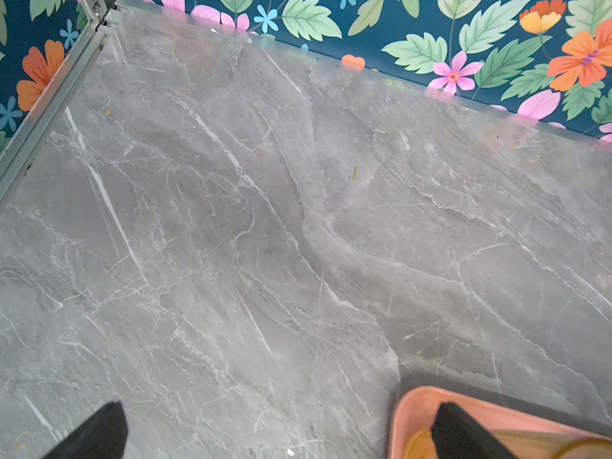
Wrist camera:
<question>Pick the farther one: the point at x=442, y=374 or the point at x=177, y=93.
1) the point at x=442, y=374
2) the point at x=177, y=93</question>
<answer>2</answer>
<question>How far apart, point to point, are the point at x=491, y=359 and the bare marble table at x=240, y=198?
1) 23.3 in
2) 48.6 in
3) 101.6 in
4) 11.1 in</question>
<answer>4</answer>
<question>What's the 3D distance the point at x=4, y=450 to the point at x=572, y=55?
1) 38.0 in
2) 25.9 in</question>
<answer>2</answer>
<question>Calculate the distance from the point at x=177, y=93 to the point at x=212, y=186.
1) 4.7 in
2) 11.1 in
3) 17.0 in
4) 7.3 in</question>
<answer>1</answer>
<question>From the camera's viewpoint, is the bare marble table at x=240, y=198 closer in than the point at x=556, y=23?
1) Yes
2) No</question>
<answer>1</answer>
<question>From the camera, how far is the point at x=491, y=359?
1) 25.8 in
2) 12.3 in</question>
<answer>2</answer>
<question>Has the point at x=212, y=186 got more than 30 in of space between it and the camera?
1) No
2) Yes</question>
<answer>1</answer>
<question>The point at x=4, y=450 is how far from the camera?
1) 5.8 in
2) 8.4 in</question>
<answer>2</answer>
